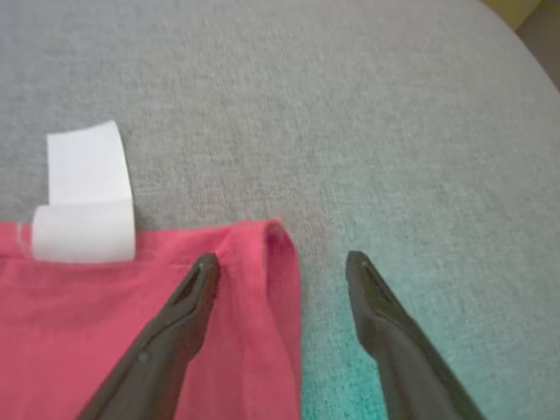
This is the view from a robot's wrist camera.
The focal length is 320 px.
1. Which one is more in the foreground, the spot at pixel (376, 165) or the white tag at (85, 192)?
The white tag at (85, 192).
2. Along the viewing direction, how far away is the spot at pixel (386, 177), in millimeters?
135 mm.
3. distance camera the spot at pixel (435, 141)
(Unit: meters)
0.150 m.
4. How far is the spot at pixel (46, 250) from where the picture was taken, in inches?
3.5 in.
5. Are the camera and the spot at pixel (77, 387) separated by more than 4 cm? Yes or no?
Yes.
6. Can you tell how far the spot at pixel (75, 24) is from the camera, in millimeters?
146 mm.
